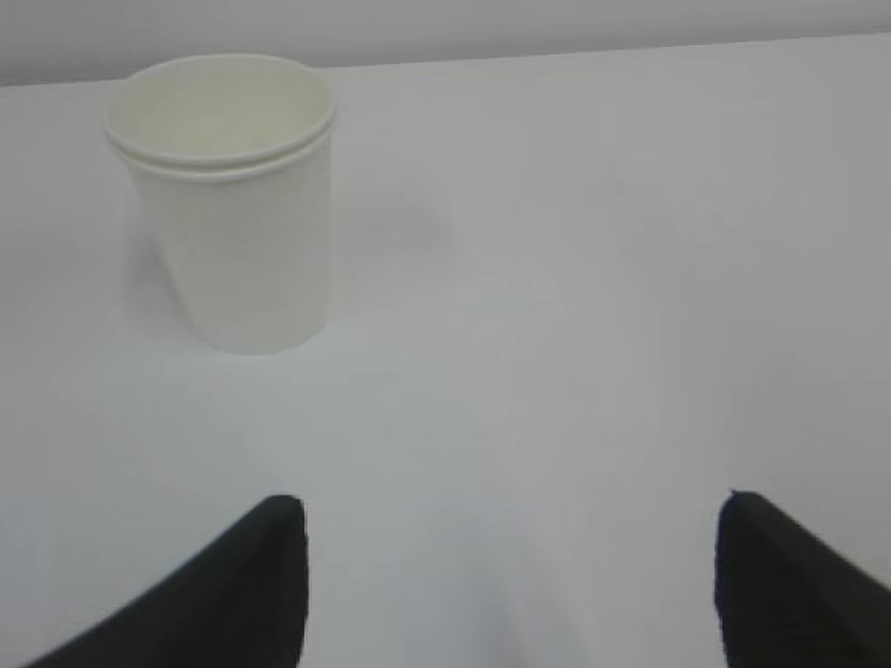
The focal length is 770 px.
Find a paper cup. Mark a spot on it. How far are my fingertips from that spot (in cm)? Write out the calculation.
Where the fingertips would meet: at (513, 551), depth: about 12.0 cm
Paper cup: at (231, 205), depth: about 23.5 cm
Ahead = object depth - fingertip depth = 23.5 - 12.0 = 11.5 cm
Right of the fingertips: about -8.4 cm
Down from the fingertips: about -7.6 cm
Straight-line distance = sqrt(ahead^2 + right^2 + down^2) = sqrt(11.5^2 + (-8.4)^2 + (-7.6)^2) = 16.1 cm
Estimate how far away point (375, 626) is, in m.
0.212
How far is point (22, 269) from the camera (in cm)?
31.3
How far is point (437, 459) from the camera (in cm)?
25.7
